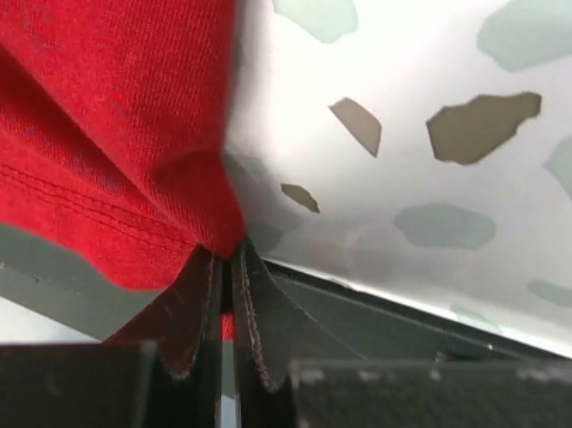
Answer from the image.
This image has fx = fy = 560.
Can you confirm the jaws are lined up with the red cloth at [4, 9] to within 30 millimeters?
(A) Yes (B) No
B
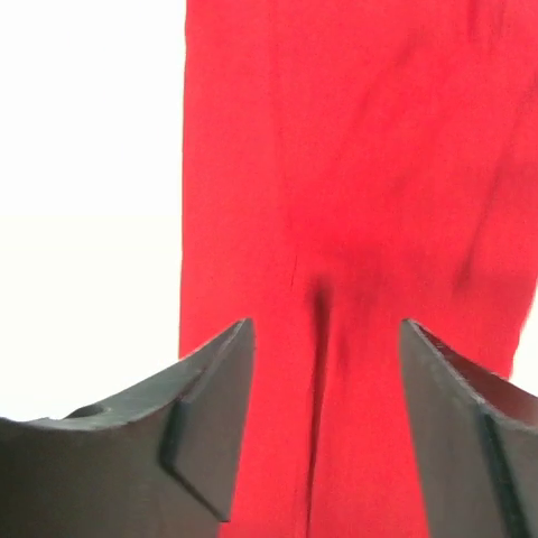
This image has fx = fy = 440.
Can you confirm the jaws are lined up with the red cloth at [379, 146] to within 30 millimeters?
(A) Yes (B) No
B
